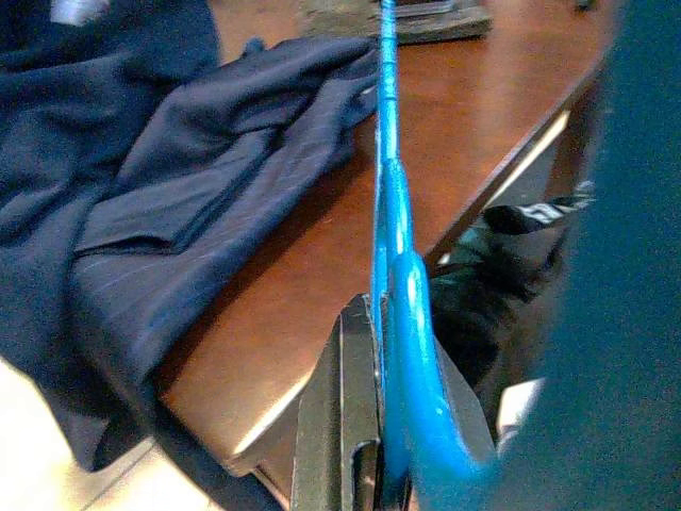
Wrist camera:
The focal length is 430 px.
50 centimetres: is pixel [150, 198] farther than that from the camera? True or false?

False.

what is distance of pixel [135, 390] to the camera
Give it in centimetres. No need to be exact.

18 centimetres.

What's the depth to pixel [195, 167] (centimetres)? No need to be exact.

26 centimetres.

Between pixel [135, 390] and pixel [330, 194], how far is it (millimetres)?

142 millimetres.

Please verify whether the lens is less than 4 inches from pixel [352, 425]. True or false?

True.

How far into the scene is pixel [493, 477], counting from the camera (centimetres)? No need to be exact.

4 centimetres.

